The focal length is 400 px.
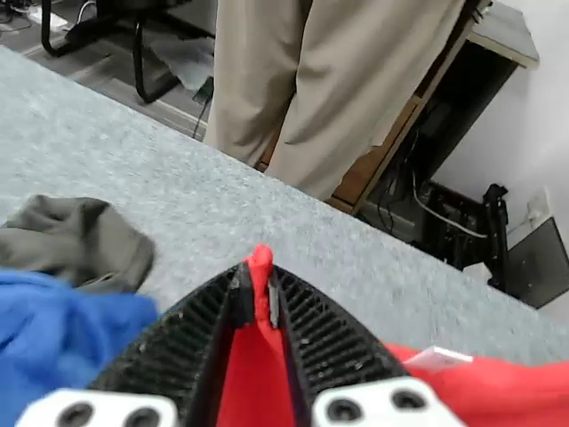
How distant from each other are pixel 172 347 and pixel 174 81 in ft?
5.599

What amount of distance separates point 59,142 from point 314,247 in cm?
28.7

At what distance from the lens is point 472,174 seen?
1.407m

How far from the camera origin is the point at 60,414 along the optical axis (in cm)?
6.8

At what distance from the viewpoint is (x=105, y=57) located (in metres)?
1.670

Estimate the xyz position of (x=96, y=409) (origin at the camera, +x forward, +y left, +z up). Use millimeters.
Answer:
(70, 30, -34)

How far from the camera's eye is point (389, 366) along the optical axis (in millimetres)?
85

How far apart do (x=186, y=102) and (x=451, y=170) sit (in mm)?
1020

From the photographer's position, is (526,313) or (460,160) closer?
(526,313)

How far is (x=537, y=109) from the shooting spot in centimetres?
120.1

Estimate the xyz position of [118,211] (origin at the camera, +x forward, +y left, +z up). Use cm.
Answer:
(37.9, 14.5, -0.3)

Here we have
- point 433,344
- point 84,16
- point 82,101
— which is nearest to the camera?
point 433,344

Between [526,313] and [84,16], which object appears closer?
[526,313]

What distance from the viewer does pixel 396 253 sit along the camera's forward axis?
0.413 metres

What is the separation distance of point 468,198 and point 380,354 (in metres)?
1.520

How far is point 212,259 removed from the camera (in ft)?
1.192

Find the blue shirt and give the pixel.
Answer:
(53, 330)

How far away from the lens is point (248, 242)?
385 millimetres
